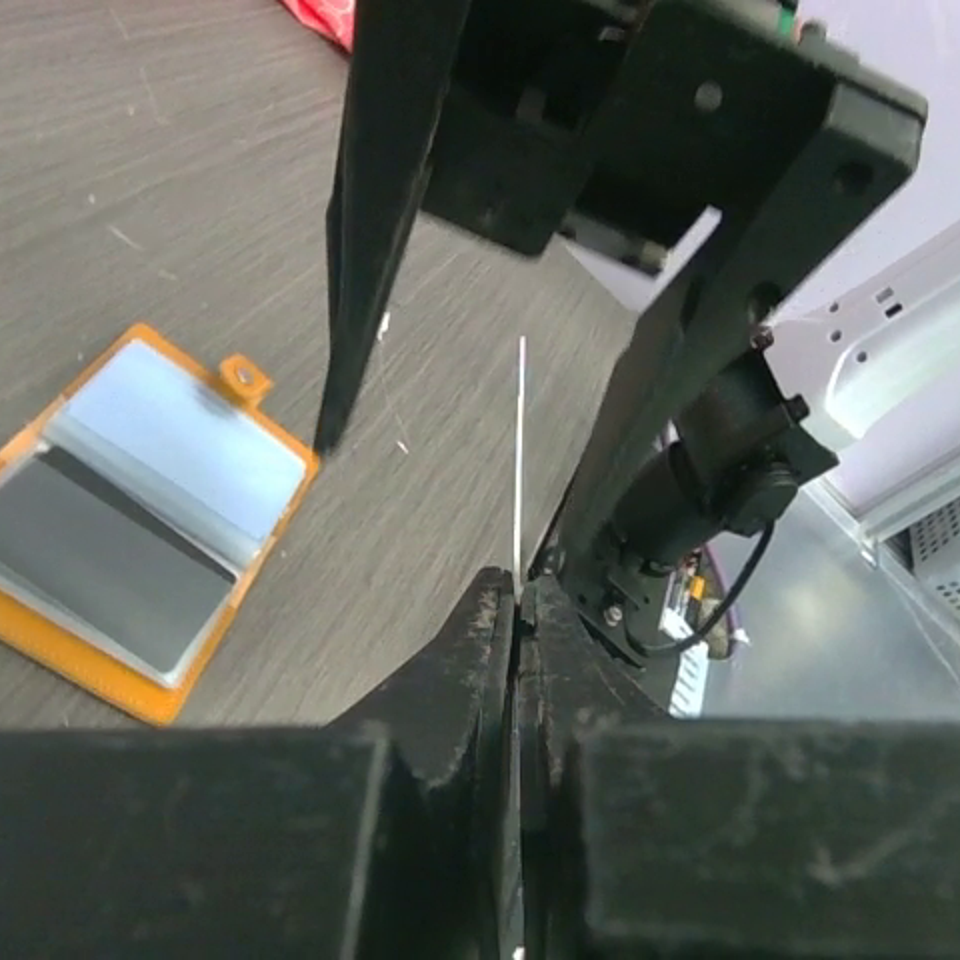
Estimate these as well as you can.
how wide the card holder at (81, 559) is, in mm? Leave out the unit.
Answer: 103
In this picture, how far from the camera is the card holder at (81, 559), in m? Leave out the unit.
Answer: 0.307
